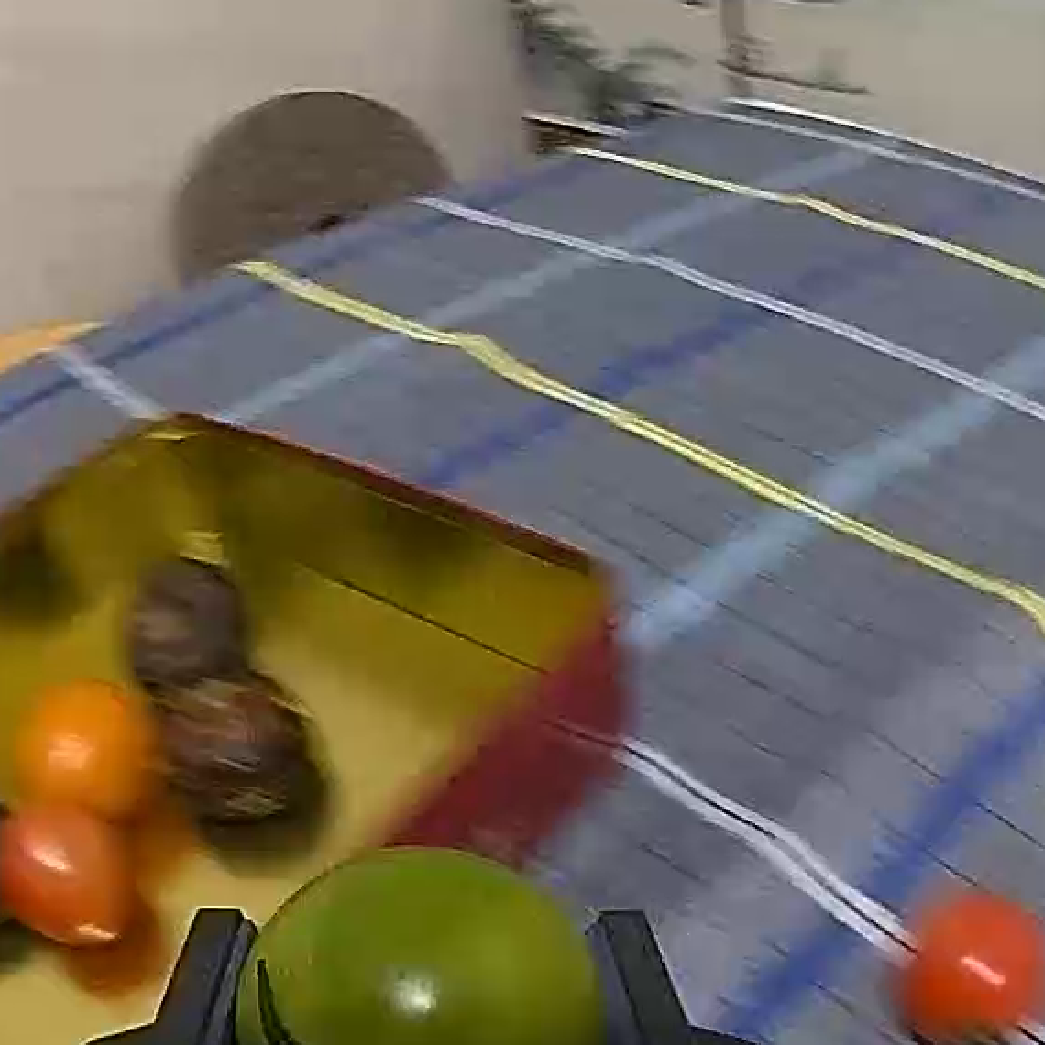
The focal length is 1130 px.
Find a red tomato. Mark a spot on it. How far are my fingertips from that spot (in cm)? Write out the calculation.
Where the fingertips would meet: pixel (426, 964), depth ~ 12.9 cm
Red tomato: pixel (61, 862), depth ~ 24.0 cm
Ahead = object depth - fingertip depth = 24.0 - 12.9 = 11.1 cm
Right of the fingertips ~ -8.0 cm
Down from the fingertips ~ 1.0 cm
Straight-line distance = sqrt(ahead**2 + right**2 + down**2) = sqrt(11.1**2 + (-8.0)**2 + 1.0**2) = 13.7 cm
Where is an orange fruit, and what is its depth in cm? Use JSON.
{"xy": [81, 745], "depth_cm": 26.5}
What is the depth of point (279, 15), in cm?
151.3
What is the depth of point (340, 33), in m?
1.57
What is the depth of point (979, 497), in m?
0.32
